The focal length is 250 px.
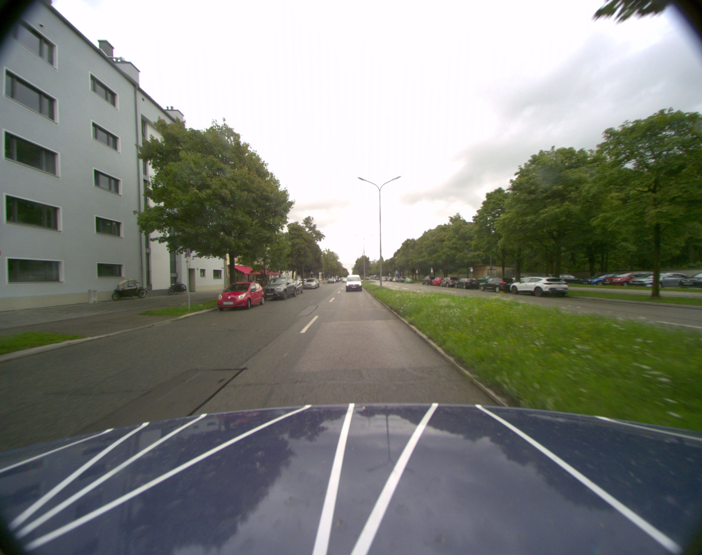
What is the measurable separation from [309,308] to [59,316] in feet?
35.0

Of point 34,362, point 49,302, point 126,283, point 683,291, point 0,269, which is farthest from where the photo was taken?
point 683,291

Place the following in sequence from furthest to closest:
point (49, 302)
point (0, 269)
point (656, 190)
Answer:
1. point (656, 190)
2. point (49, 302)
3. point (0, 269)

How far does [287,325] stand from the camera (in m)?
9.01

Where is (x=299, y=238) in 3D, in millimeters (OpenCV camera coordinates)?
(-7755, -6117, 36294)

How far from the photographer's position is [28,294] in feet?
38.8

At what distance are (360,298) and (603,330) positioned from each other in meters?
14.5

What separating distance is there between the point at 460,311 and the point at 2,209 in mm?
20026

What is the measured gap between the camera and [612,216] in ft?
47.5

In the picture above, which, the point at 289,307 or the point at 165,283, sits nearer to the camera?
the point at 289,307

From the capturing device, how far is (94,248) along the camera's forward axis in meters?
14.9

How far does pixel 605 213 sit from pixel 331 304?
19790 mm

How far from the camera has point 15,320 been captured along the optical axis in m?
9.62

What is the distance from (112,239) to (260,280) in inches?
1072

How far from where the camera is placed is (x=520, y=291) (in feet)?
66.6

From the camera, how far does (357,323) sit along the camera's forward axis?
8.67 meters

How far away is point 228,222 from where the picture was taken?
13.7 m

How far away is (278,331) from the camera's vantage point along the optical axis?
800 centimetres

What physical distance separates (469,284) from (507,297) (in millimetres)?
9600

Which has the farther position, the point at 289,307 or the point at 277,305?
the point at 277,305

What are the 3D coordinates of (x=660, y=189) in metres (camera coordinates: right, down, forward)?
(18.35, -5.41, 14.68)

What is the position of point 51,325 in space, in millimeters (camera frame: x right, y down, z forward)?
(-11028, 1634, 9024)

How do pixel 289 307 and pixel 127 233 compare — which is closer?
pixel 289 307
